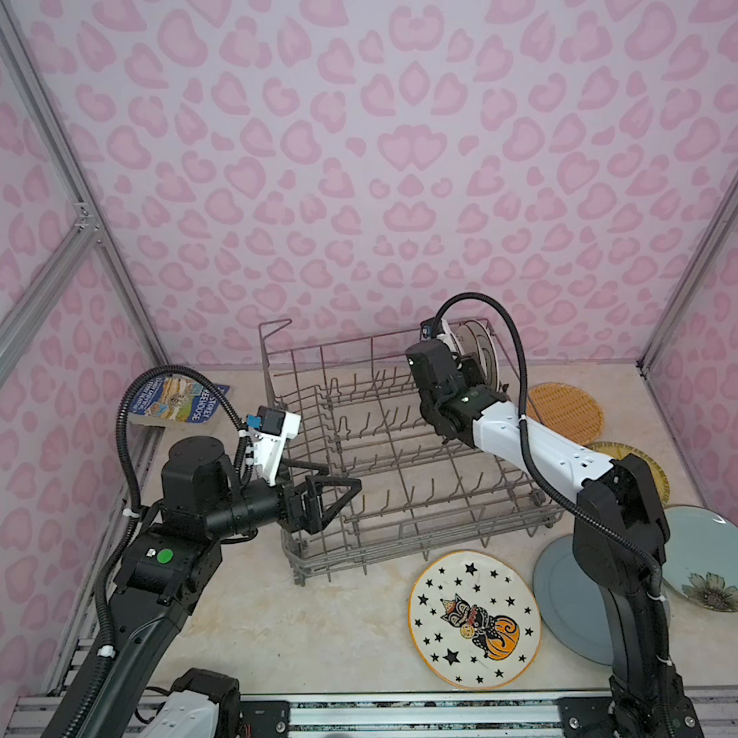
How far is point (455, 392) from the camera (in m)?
0.731
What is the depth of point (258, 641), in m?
0.834
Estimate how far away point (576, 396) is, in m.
1.151
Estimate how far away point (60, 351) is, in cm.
89.0
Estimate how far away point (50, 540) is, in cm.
85.7
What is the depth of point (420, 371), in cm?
74.0
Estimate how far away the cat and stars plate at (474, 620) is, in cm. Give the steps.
Actual size ≈ 22.2 cm
Edges: (407, 620), (542, 620)
Size in the image = 542 - 407 = 135 px
Focal length ≈ 500 px
Distance from the camera = focal length · actual size / size in the image = 500 · 22.2 / 135 = 82.2 cm
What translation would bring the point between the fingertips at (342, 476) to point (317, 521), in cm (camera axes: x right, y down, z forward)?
-2.2, 4.0, -9.0
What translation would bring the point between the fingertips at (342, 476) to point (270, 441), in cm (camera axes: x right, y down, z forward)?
-8.2, -5.1, -6.5
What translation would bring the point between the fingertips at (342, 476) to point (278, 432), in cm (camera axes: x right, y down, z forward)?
-7.2, -6.2, -6.9
